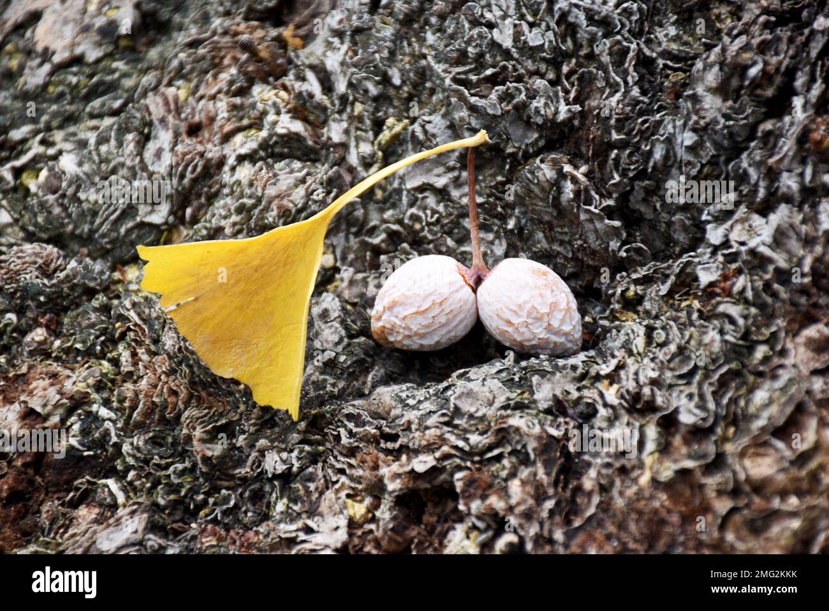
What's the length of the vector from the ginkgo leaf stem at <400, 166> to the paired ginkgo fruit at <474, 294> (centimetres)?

3.3 cm

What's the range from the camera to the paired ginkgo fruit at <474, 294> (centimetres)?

21.7 cm

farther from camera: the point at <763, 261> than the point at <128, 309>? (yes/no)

no

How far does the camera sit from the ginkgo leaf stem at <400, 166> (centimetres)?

21.6 cm

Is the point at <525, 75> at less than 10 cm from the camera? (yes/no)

no

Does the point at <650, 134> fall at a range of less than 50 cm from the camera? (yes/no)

yes

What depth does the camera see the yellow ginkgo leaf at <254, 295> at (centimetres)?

21.5 cm

